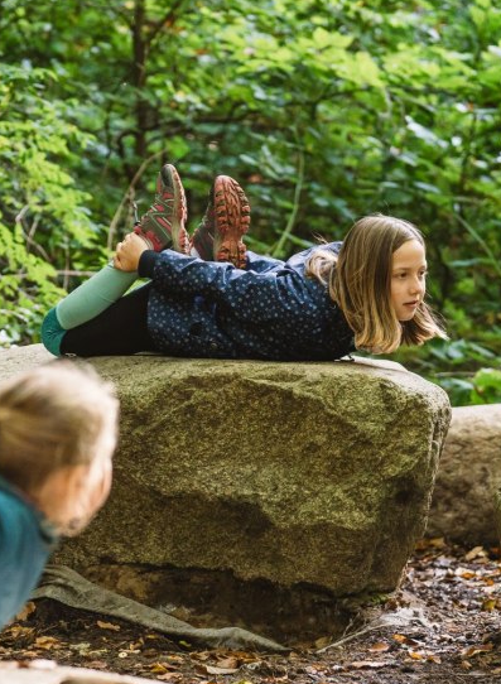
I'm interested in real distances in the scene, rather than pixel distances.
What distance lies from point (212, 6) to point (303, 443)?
4597 mm

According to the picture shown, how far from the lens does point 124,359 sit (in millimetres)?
5809

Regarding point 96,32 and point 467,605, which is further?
point 96,32

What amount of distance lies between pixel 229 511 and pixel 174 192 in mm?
1258

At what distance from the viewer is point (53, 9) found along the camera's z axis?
9.55 m

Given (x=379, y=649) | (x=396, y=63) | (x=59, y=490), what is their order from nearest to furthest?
(x=59, y=490)
(x=379, y=649)
(x=396, y=63)

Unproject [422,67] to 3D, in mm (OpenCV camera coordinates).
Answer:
(1004, -1602, 8776)

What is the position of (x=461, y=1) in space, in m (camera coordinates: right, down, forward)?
(1.47, -2.37, 10.48)

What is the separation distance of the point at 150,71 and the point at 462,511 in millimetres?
3991

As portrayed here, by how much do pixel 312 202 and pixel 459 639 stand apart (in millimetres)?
4763

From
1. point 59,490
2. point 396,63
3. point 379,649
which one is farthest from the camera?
point 396,63

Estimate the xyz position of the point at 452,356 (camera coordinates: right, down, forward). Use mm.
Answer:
(1182, 85, 8739)

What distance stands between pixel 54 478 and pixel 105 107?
673 cm

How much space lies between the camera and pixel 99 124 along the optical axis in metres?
9.13

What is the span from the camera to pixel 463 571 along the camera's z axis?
6615mm

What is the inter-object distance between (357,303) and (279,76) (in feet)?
15.4

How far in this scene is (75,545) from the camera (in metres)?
5.62

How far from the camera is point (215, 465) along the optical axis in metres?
5.48

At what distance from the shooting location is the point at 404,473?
17.8 feet

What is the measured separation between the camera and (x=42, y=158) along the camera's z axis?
24.9ft

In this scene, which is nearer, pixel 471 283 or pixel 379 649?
pixel 379 649

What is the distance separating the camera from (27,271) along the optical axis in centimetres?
766

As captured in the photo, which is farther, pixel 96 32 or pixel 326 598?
pixel 96 32
